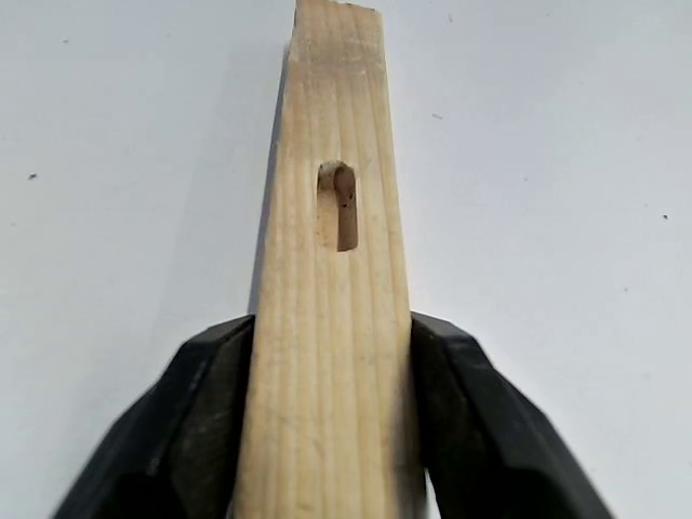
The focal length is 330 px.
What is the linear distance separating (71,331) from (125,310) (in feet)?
0.054

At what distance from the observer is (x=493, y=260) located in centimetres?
12.5

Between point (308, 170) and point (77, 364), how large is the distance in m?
0.092

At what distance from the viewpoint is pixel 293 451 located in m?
0.070

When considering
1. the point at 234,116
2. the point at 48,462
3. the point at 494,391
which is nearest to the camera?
the point at 494,391

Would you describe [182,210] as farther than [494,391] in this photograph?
Yes

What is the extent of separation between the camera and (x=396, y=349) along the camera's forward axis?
0.268 ft

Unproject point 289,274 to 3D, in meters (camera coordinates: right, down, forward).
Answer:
(-0.014, -0.004, 0.089)

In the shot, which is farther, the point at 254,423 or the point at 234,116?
the point at 234,116

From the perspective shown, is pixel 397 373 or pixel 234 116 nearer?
pixel 397 373

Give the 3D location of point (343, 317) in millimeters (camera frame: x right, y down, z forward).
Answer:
(1, 7, 84)

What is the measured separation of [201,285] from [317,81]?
85 millimetres

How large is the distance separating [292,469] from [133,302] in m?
0.078

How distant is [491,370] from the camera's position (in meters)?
0.064

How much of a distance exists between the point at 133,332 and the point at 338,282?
6.9 centimetres

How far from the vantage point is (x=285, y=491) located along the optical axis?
6.7 cm

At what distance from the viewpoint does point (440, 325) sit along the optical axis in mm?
80

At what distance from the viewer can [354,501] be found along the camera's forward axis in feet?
0.222

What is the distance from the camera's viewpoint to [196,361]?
0.066 m

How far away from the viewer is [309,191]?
0.331 feet

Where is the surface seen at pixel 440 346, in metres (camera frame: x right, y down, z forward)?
(0.022, 0.012, 0.070)

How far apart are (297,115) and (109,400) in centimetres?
10.8

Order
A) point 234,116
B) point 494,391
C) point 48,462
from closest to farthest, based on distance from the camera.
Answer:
point 494,391 < point 48,462 < point 234,116
